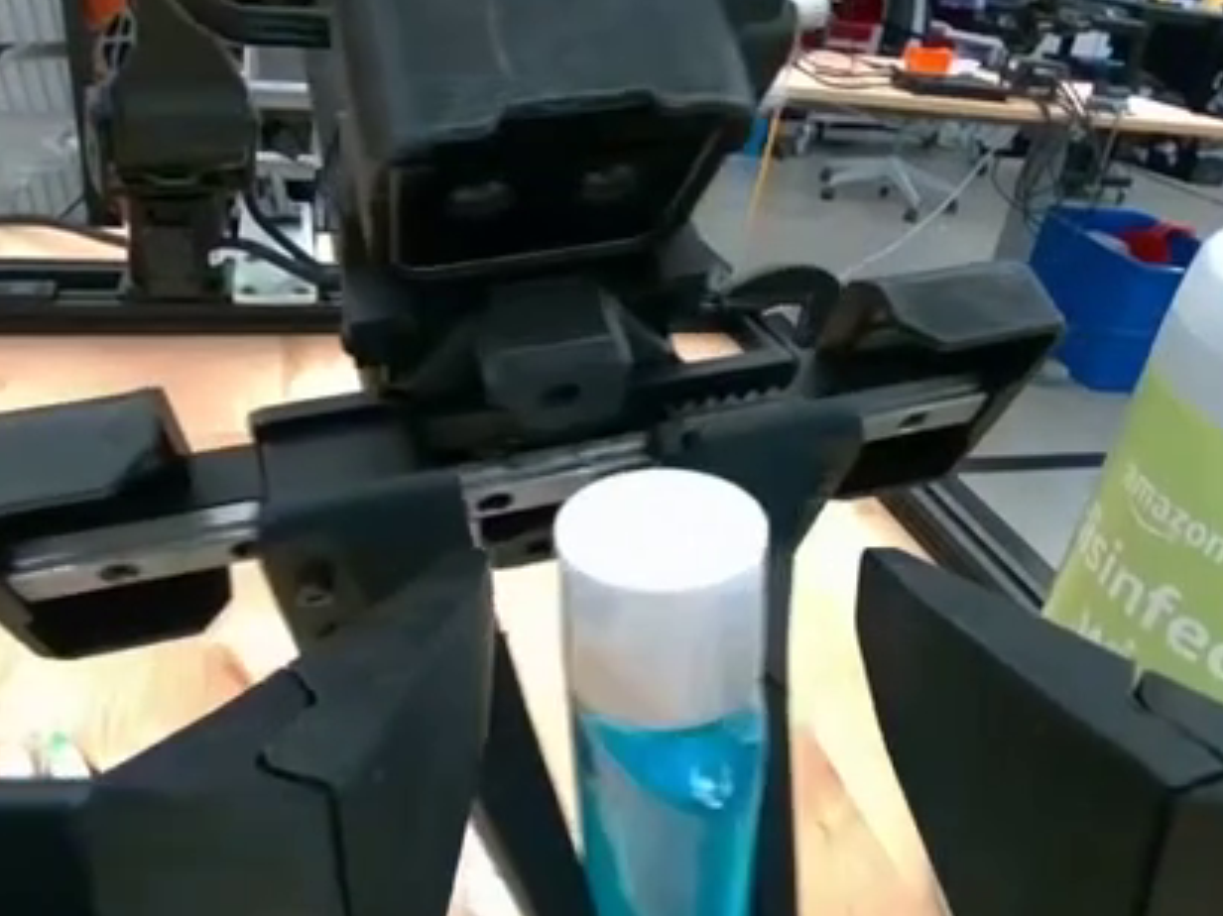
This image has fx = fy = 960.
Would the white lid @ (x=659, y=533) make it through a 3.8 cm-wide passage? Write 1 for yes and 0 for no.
1
